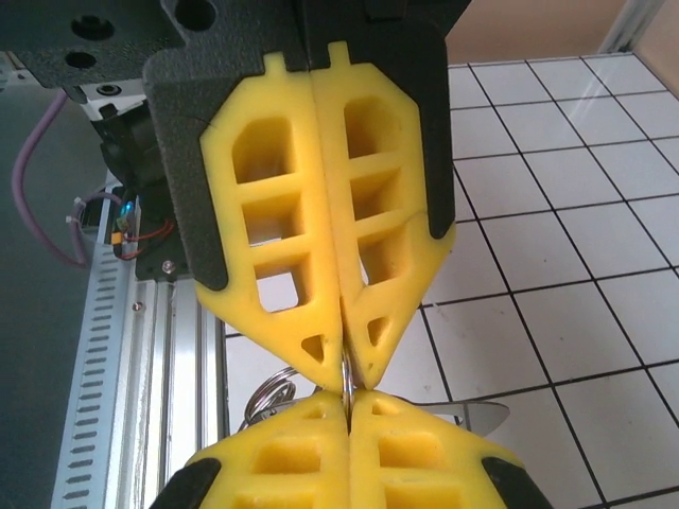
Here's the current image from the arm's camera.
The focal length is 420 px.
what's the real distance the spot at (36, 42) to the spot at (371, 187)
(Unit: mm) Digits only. 67
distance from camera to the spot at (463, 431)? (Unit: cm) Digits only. 7.1
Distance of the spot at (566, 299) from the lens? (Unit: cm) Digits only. 44.4
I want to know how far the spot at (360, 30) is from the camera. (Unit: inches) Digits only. 2.7
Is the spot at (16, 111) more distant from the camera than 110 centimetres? no
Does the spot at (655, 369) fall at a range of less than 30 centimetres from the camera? no
